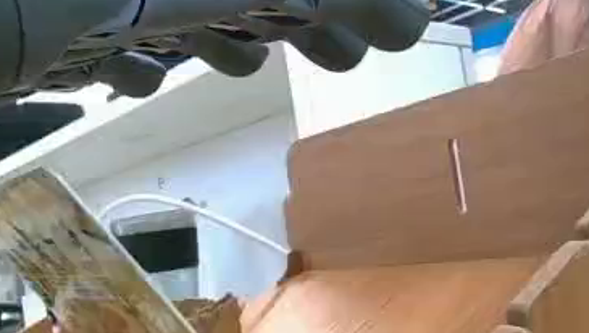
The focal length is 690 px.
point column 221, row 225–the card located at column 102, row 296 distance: 65.9 centimetres
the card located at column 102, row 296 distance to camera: 11.2 centimetres
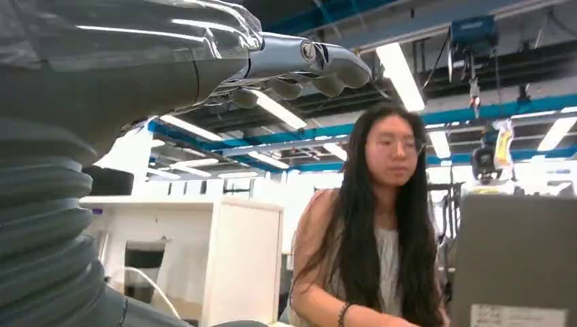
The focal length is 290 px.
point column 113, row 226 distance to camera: 103.7 centimetres
